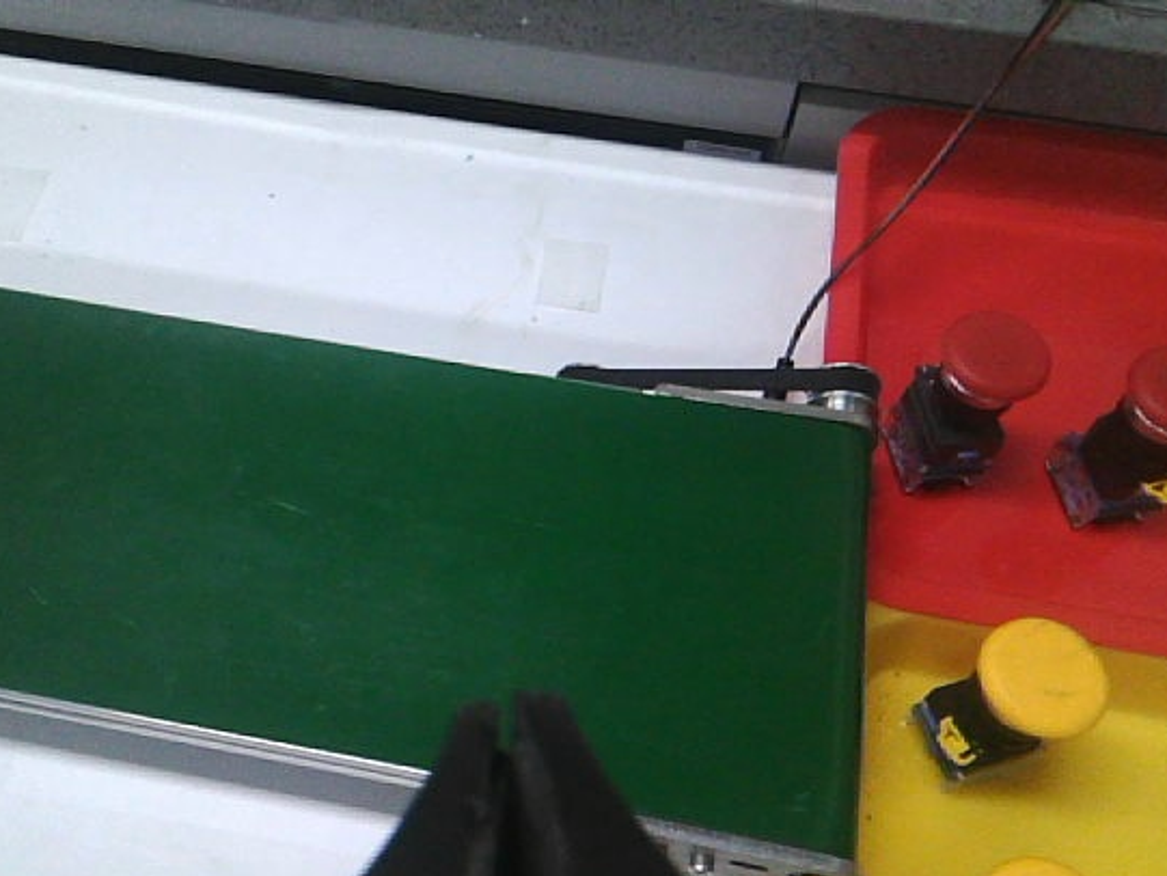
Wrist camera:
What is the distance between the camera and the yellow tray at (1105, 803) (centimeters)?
38.1 centimeters.
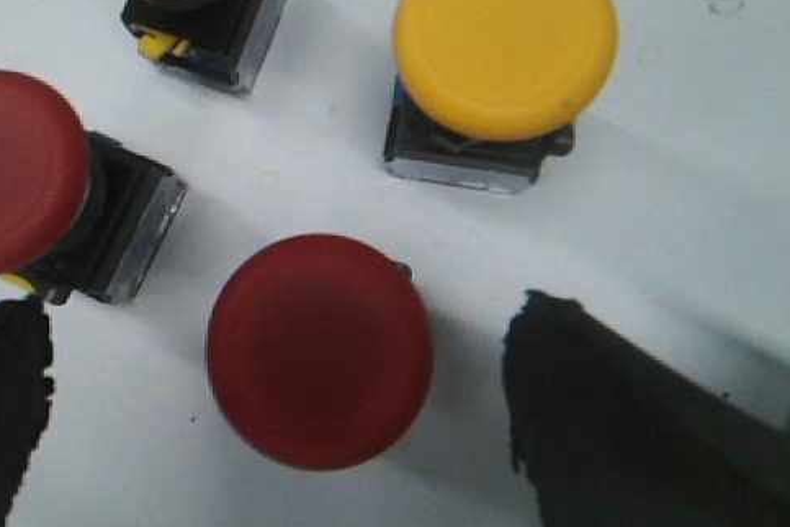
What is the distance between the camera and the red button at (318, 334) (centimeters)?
13.4 centimeters.
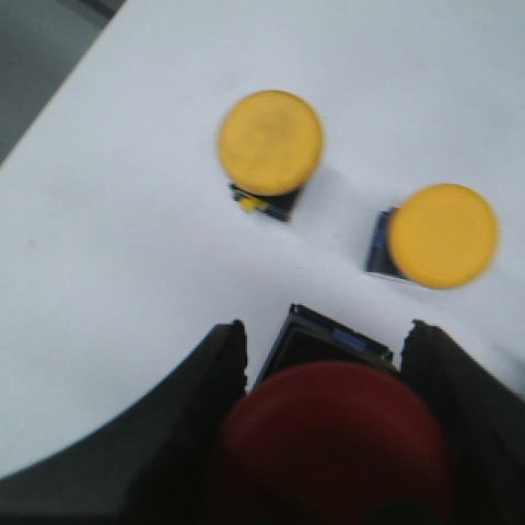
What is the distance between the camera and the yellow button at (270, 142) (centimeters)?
18.6 centimeters.
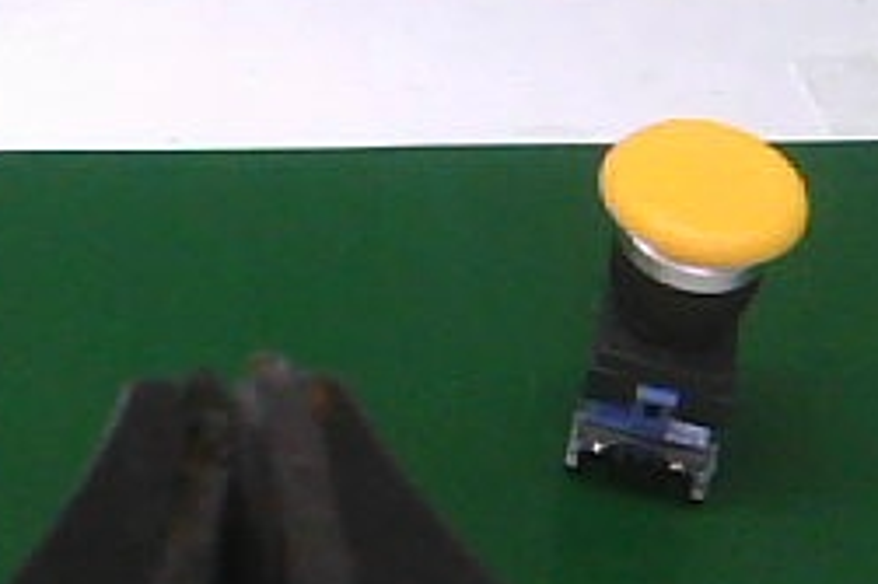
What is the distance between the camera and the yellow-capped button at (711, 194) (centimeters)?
33.5 centimeters.
